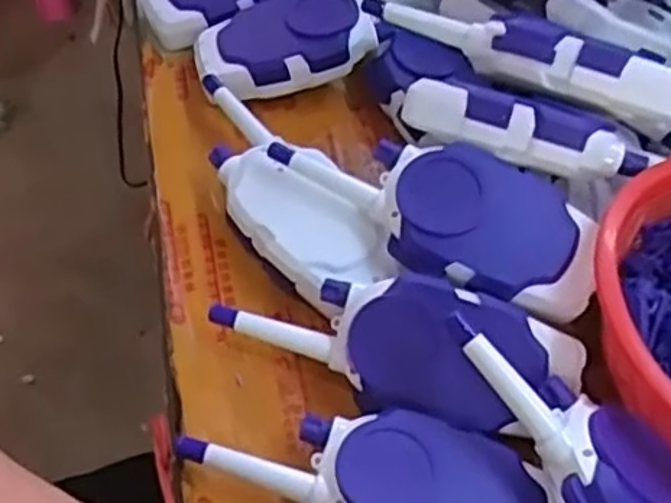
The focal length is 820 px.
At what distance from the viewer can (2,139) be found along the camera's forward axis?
1.388 metres

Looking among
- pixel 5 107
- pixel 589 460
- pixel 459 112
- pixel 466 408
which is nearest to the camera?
pixel 589 460

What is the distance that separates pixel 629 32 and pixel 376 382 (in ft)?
0.808

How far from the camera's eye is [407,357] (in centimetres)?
37.9

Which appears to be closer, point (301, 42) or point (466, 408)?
point (466, 408)

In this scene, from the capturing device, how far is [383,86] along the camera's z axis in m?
0.522

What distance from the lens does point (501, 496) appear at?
350 mm

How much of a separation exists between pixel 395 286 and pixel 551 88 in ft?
0.438

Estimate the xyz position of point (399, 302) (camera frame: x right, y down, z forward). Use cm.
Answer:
(2.9, 2.3, 37.9)

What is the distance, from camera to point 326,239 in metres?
0.418

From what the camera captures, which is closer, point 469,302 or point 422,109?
point 469,302

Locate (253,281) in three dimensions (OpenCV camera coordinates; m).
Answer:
(-0.044, 0.016, 0.438)

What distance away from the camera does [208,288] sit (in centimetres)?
43.4

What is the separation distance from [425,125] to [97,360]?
32.69 inches

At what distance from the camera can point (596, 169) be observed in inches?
16.55

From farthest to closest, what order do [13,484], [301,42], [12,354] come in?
[12,354] → [301,42] → [13,484]

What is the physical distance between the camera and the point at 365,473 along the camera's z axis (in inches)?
13.63

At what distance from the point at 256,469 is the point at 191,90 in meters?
0.257

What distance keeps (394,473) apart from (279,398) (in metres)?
0.076

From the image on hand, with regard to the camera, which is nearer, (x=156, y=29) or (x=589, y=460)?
(x=589, y=460)

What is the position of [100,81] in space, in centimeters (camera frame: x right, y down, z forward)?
(-42.0, -30.4, 142.8)

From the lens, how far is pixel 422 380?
1.240 feet

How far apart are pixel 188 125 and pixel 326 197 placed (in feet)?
0.374
